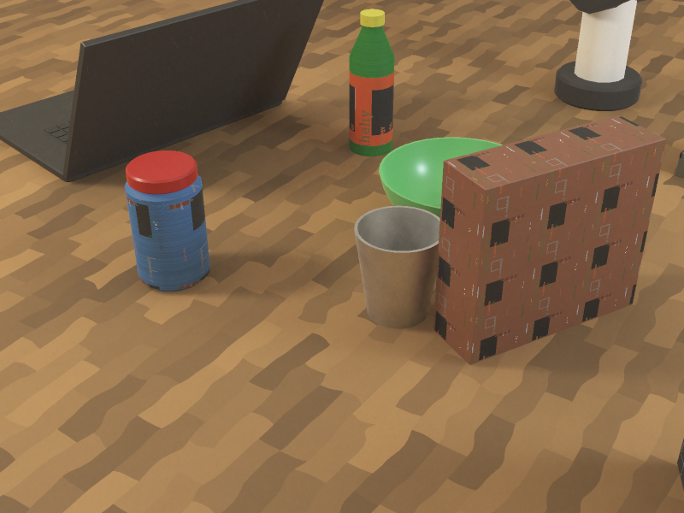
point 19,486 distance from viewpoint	0.689 m
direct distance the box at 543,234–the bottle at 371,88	0.419 m
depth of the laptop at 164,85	1.086 m
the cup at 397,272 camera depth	0.810 m
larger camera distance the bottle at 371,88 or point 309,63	point 309,63
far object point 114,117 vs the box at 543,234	point 114,117
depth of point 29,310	0.884 m
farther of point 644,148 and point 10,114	point 10,114
